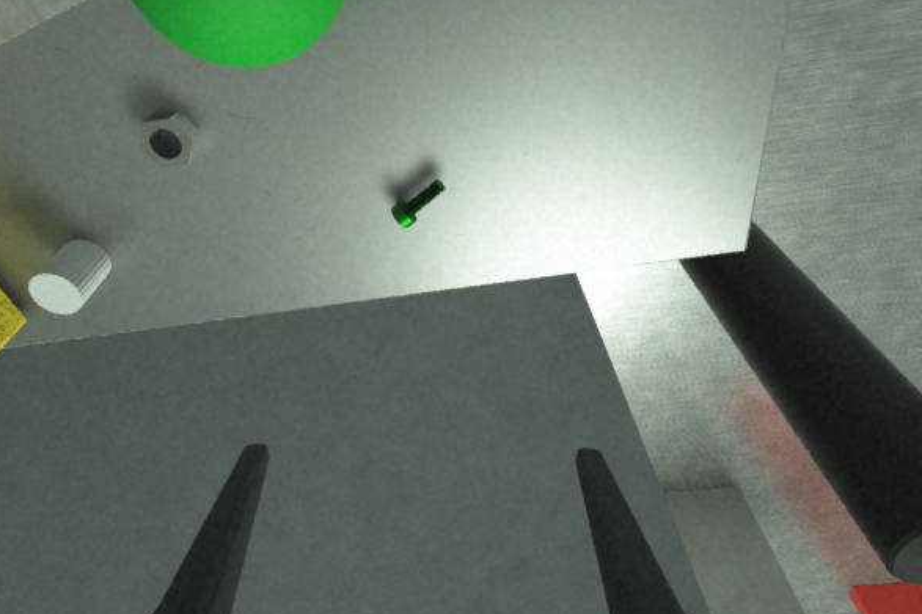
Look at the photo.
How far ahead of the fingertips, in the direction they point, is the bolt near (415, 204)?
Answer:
13.3 centimeters.
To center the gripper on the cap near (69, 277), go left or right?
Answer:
Left.
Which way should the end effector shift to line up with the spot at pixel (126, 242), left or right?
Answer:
Left.
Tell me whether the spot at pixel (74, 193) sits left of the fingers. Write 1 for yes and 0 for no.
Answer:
1
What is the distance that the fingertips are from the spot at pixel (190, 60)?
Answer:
17.4 centimeters.
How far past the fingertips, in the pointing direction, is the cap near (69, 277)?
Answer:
11.5 centimeters.
